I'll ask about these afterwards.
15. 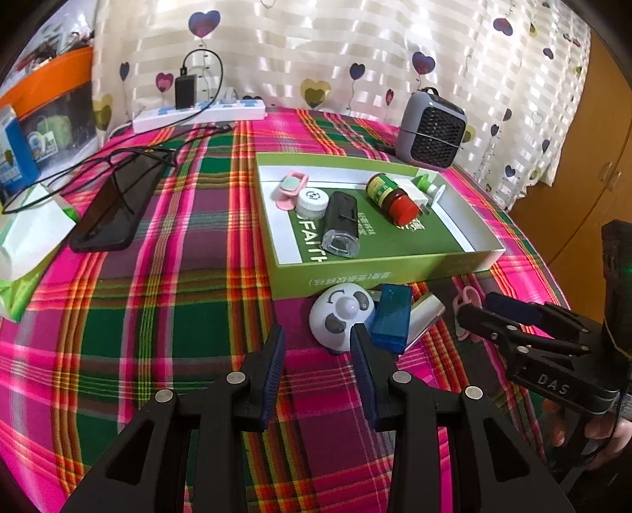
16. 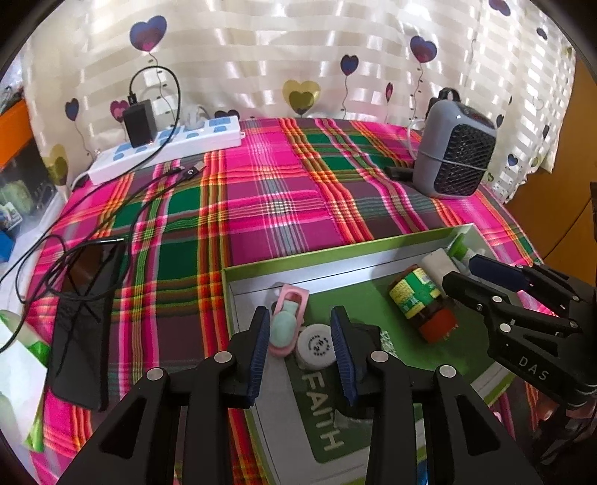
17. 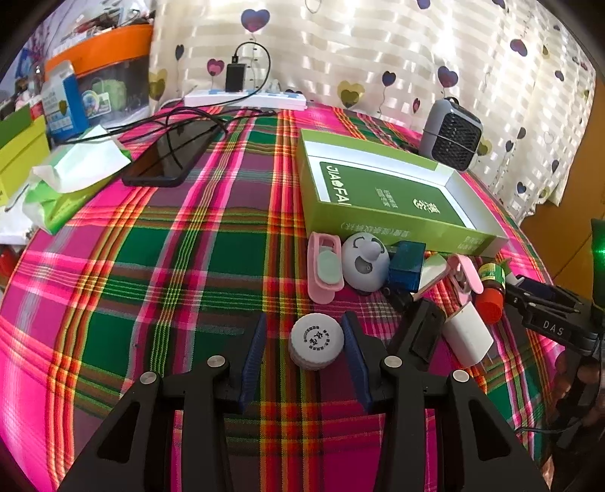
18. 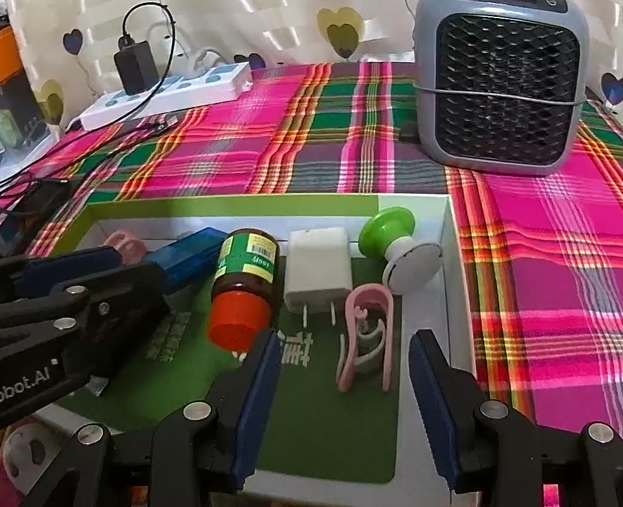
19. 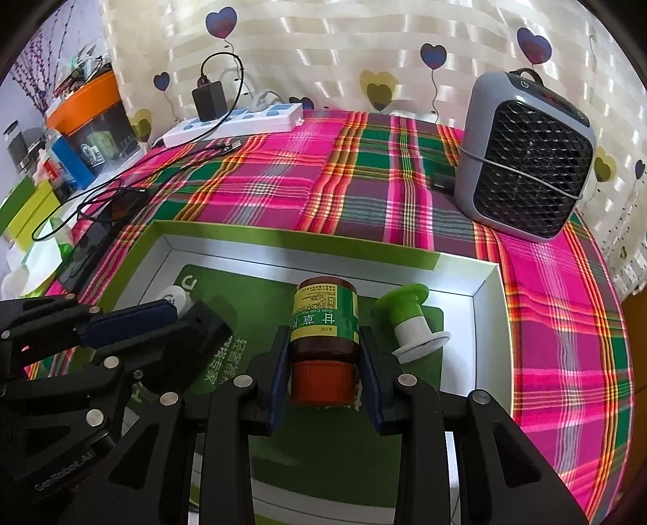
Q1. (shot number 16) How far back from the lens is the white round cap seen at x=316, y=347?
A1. 4.9 in

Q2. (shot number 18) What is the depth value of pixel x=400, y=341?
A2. 6.4 in

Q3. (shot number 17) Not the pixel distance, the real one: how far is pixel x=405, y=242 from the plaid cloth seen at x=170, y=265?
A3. 6.9 in

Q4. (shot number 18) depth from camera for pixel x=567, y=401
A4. 4.9 in

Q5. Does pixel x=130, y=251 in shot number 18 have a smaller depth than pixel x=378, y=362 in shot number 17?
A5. nope

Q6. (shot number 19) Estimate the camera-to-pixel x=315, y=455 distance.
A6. 3.8 in

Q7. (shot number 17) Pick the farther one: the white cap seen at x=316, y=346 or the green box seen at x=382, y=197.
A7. the green box

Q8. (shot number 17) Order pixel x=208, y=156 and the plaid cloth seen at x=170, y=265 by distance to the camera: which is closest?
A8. the plaid cloth seen at x=170, y=265

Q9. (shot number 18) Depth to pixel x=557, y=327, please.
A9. 5.9 in

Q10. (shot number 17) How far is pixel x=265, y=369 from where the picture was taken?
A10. 4.3 in

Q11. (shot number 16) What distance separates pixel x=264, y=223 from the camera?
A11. 8.2 in

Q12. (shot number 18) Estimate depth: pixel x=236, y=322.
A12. 6.0 in

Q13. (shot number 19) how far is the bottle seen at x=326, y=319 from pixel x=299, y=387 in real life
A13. 1.2 in

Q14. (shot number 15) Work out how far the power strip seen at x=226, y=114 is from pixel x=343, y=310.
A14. 15.8 in

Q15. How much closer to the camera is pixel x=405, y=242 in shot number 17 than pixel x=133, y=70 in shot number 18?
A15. 9.0 in

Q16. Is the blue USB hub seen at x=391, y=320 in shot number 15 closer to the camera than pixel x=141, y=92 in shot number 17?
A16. yep

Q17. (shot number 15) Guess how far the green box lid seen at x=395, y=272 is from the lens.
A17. 6.6 in

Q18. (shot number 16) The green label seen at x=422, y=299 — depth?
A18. 5.5 in

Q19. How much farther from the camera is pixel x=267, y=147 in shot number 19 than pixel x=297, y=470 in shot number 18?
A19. 6.1 in

